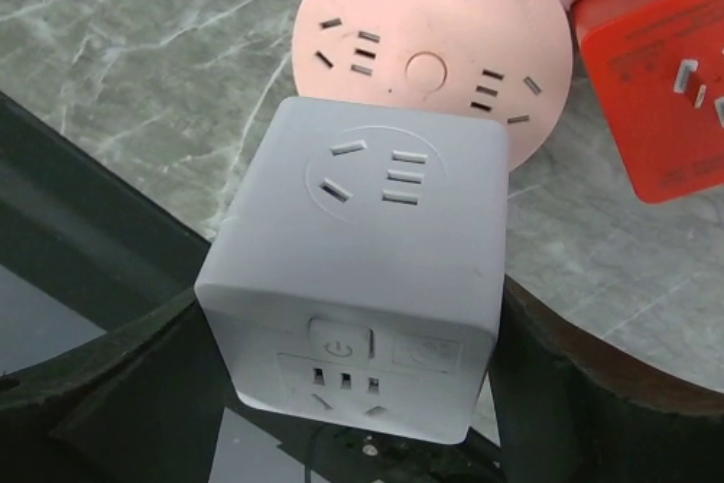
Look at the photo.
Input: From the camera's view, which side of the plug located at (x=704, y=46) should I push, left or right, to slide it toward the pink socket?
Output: right
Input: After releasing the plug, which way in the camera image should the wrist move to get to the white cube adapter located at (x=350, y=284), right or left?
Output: left
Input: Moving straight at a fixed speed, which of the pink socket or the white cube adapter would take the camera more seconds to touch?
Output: the pink socket
